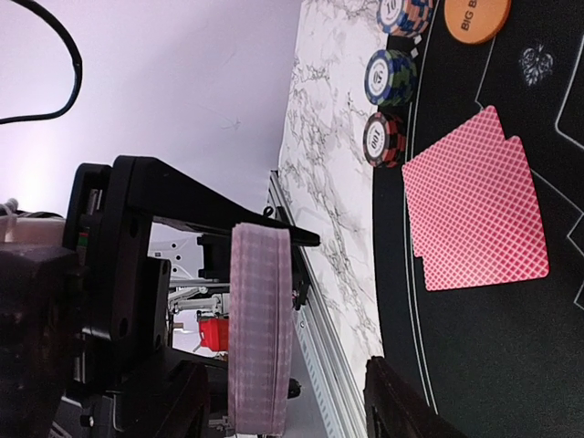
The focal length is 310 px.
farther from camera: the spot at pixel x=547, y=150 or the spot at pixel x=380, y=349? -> The spot at pixel x=380, y=349 sits farther back.
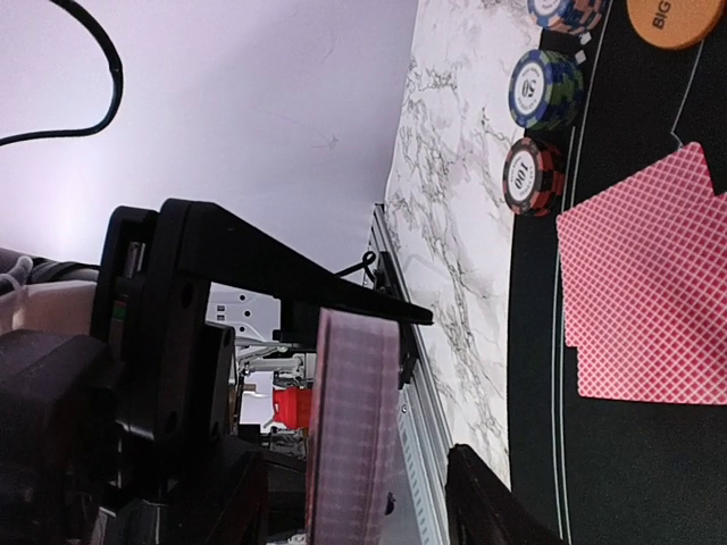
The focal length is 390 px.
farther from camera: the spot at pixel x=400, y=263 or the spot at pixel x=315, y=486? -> The spot at pixel x=400, y=263 sits farther back.
